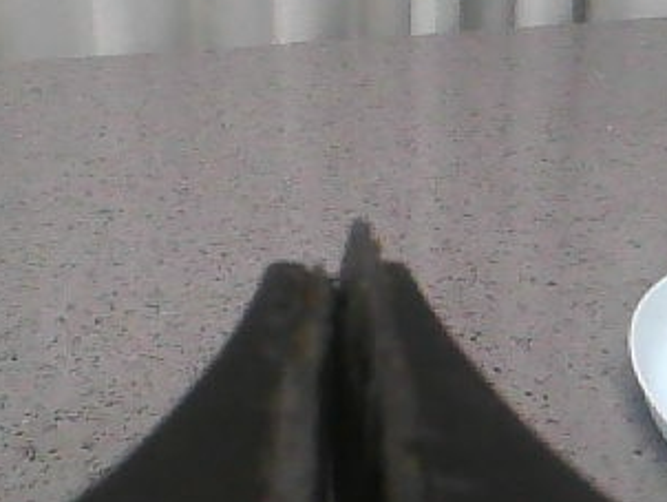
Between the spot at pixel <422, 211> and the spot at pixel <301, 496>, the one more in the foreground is the spot at pixel <301, 496>.
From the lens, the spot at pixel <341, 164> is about 61 centimetres away.
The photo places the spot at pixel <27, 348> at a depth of 46 centimetres.
